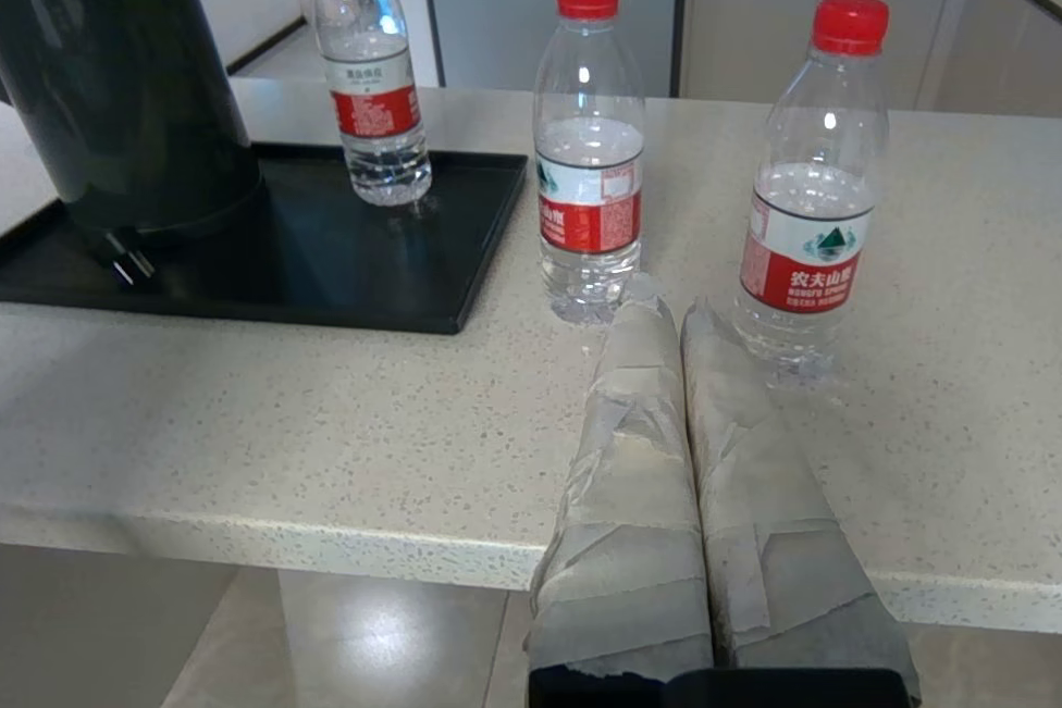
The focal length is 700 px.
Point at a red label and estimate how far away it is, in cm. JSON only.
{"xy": [374, 114], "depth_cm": 51.5}
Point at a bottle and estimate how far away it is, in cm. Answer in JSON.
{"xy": [587, 114], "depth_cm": 35.9}
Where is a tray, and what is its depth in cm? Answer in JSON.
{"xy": [335, 261], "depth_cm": 50.3}
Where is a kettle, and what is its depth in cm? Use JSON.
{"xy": [103, 65], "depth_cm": 43.9}
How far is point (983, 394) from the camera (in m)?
0.412
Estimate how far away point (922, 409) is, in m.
0.398
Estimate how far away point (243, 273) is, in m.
0.488
